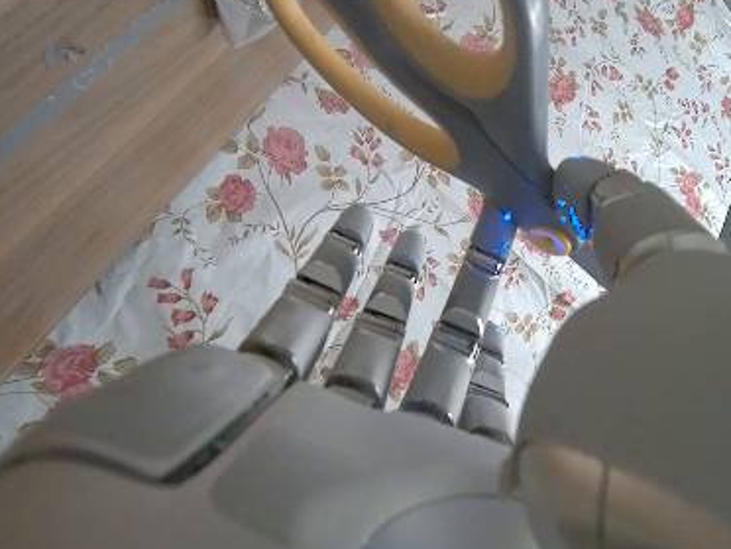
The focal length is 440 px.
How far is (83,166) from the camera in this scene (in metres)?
0.413

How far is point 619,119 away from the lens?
82.4 cm

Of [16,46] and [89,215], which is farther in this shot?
[89,215]

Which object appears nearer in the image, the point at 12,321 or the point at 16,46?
the point at 16,46

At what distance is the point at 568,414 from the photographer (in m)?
0.047

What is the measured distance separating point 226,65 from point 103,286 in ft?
0.906

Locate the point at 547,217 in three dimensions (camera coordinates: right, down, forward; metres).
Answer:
(0.058, -0.017, 0.133)

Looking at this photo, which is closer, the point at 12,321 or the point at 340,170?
the point at 12,321

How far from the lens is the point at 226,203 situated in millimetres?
638

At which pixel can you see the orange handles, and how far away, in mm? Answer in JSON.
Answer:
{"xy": [401, 34], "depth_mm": 107}

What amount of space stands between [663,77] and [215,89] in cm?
89.9

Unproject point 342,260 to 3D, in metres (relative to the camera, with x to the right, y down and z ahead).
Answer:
(-0.006, -0.004, 0.154)

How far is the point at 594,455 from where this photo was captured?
0.138ft

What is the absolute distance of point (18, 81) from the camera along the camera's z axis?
310 millimetres

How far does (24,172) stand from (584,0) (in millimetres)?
946

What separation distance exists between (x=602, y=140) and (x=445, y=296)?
0.452 meters

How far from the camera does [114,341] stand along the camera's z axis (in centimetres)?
58.4

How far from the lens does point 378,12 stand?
0.357 ft
